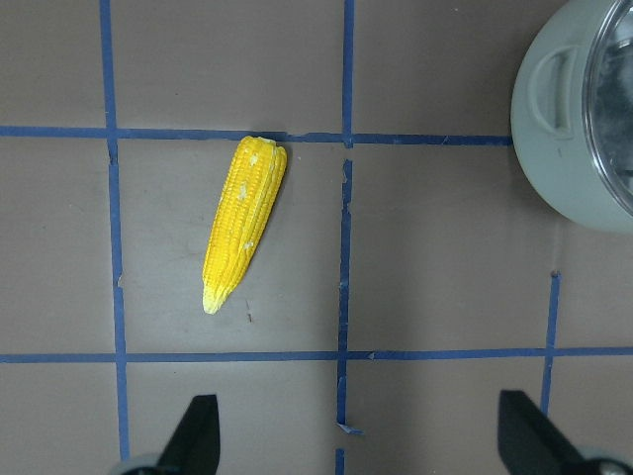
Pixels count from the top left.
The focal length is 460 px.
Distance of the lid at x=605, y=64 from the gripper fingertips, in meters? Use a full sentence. The Euclidean distance from the gripper fingertips to the lid at x=605, y=64 is 0.360 meters.
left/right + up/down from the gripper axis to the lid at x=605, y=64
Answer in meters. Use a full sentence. The alignment correction needed for the lid at x=605, y=64 in the tool frame is 0.219 meters right and 0.175 meters up.
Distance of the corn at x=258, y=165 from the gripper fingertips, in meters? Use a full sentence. The Euclidean distance from the gripper fingertips to the corn at x=258, y=165 is 0.313 meters.
